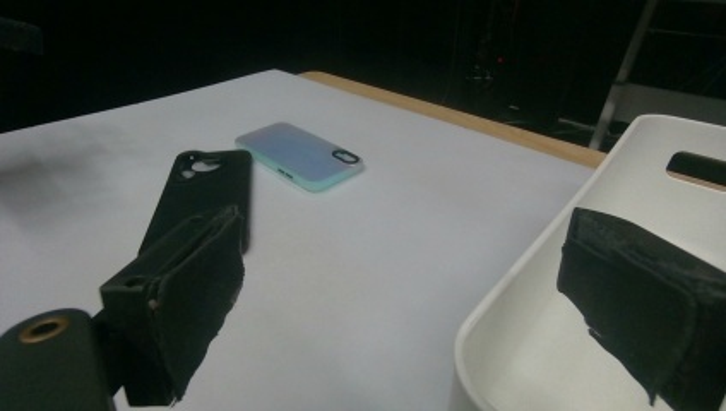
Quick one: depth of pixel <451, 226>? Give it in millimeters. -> 309 millimeters.
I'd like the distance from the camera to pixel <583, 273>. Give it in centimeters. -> Approximately 8.0 centimeters.
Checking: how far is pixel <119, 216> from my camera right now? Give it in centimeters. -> Roughly 31.6 centimeters from the viewpoint.
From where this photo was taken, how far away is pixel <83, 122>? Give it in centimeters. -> The camera is 48.0 centimeters from pixel <83, 122>.
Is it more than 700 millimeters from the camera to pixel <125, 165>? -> no
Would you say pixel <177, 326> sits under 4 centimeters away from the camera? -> no
